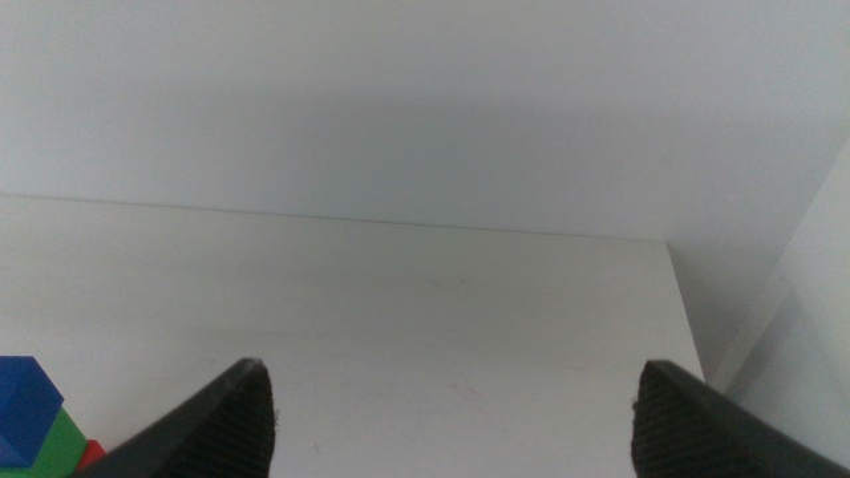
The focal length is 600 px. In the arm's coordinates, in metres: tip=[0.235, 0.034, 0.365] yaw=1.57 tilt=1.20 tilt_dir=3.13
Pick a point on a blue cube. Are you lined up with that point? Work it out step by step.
Blue cube: pixel (24, 406)
Spot straight below the gripper: below the picture
Error right in the picture ≈ -0.260 m
Error up in the picture ≈ 0.150 m
Picture right, in the arm's axes = (cos(yaw), sin(yaw)) = (cos(1.57), sin(1.57)) = (0.001, 1.000)
Picture up, in the arm's axes = (-sin(yaw), cos(yaw)) = (-1.000, 0.001)
Move = error right * picture right + error up * picture up = -0.260 * (0.001, 1.000) + 0.150 * (-1.000, 0.001) = (-0.150, -0.260) m
Target = tip + move = (0.235, 0.034) + (-0.150, -0.260) = (0.085, -0.226) m
Length of the move = sqrt((-0.150)^2 + (-0.260)^2) = 0.300 m
Lined up (within 0.02 m)? 0.300 >= 0.02, so no
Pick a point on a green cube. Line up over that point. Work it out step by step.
Green cube: pixel (56, 445)
Spot straight below the gripper: below the picture
Error right in the picture ≈ -0.260 m
Error up in the picture ≈ 0.153 m
Picture right, in the arm's axes = (cos(yaw), sin(yaw)) = (cos(1.57), sin(1.57)) = (0.001, 1.000)
Picture up, in the arm's axes = (-sin(yaw), cos(yaw)) = (-1.000, 0.001)
Move = error right * picture right + error up * picture up = -0.260 * (0.001, 1.000) + 0.153 * (-1.000, 0.001) = (-0.153, -0.260) m
Target = tip + move = (0.235, 0.034) + (-0.153, -0.260) = (0.082, -0.226) m
Length of the move = sqrt((-0.153)^2 + (-0.260)^2) = 0.302 m
Lined up before the move (within 0.02 m)? 0.302 >= 0.02, so no
